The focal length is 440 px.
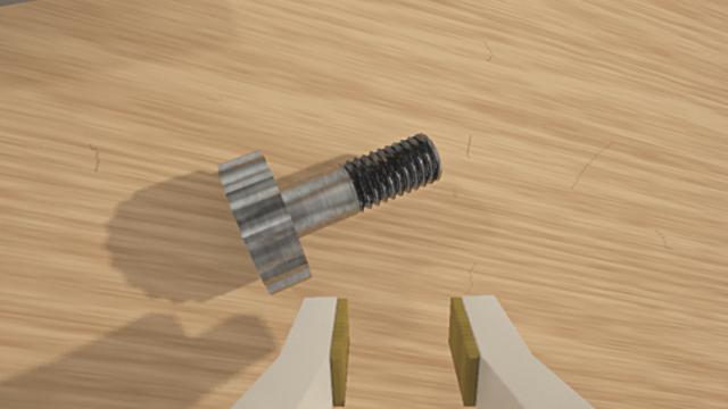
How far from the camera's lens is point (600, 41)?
0.556 feet

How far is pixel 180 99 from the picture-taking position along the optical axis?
13.7 centimetres

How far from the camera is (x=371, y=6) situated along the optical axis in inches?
5.96

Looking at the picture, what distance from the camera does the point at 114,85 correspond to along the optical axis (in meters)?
0.134

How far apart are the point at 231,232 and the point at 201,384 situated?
47 millimetres

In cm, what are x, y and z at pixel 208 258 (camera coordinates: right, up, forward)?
(-4.8, -1.7, 13.7)

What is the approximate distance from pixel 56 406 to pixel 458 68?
16.5 cm

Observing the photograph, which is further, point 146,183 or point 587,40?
point 587,40

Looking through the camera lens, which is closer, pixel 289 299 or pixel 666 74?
pixel 289 299

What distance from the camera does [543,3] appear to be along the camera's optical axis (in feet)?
0.542

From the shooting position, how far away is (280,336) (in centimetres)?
14.0

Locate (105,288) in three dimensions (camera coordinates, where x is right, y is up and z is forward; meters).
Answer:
(-0.077, -0.025, 0.131)

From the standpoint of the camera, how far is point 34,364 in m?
0.126

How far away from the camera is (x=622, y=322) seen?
0.166 m

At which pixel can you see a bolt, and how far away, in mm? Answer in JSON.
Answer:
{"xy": [316, 201], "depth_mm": 118}

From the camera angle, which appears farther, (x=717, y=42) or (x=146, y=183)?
(x=717, y=42)

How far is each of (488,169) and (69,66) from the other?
0.452 feet

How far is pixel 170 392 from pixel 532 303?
0.406 feet
